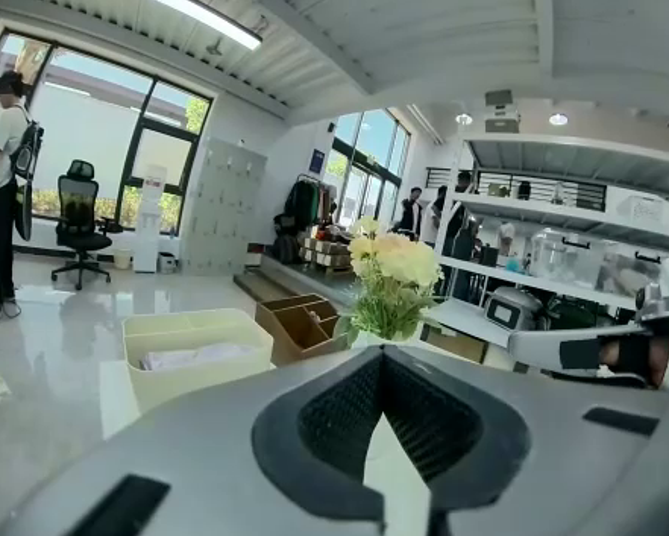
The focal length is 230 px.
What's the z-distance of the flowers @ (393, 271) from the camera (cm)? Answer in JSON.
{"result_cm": 27}

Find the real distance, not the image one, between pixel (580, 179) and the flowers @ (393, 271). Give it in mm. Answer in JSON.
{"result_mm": 1993}

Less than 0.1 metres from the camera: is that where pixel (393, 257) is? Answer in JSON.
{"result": false}

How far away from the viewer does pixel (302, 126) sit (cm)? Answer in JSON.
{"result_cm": 367}

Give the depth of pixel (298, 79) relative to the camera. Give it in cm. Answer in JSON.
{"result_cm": 249}

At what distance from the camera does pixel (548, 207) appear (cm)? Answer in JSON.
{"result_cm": 88}

